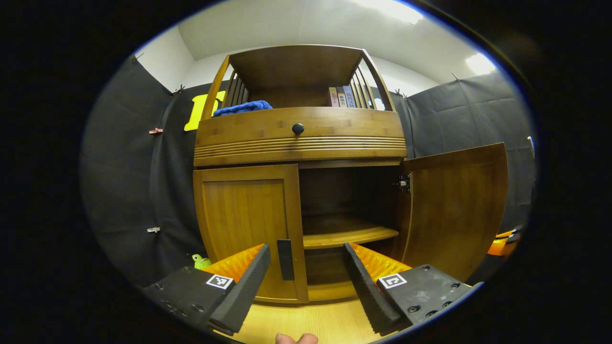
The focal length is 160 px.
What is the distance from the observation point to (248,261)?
0.105 metres

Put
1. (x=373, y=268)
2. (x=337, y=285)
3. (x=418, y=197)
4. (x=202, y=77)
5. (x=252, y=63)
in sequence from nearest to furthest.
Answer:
(x=373, y=268) < (x=418, y=197) < (x=337, y=285) < (x=252, y=63) < (x=202, y=77)

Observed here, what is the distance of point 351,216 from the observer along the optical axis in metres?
0.583

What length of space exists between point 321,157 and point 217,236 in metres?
0.360

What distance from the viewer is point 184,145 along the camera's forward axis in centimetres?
72.1

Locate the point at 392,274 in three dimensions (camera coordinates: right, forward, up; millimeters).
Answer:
(57, 67, -76)

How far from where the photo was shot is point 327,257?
0.688 meters

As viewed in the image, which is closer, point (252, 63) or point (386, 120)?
point (386, 120)

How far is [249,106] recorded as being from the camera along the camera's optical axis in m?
0.397

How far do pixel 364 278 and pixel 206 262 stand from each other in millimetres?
670

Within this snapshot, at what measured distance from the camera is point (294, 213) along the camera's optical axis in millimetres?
344

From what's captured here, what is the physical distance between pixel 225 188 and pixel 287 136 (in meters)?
0.210

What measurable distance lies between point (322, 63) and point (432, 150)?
1.009 m

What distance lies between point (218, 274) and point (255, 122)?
363mm

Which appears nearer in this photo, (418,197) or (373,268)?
(373,268)

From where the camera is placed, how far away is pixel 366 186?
1.993 feet

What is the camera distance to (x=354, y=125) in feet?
1.144

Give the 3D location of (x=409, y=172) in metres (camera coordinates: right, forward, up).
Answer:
(0.248, 0.306, 0.005)

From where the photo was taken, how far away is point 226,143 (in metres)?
0.341

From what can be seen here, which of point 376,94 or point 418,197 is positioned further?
point 376,94

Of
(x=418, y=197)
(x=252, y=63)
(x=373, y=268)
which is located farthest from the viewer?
(x=252, y=63)

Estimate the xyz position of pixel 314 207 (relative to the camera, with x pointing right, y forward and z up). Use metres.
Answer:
(0.039, 0.671, -0.172)

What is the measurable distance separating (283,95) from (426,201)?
2.873 feet
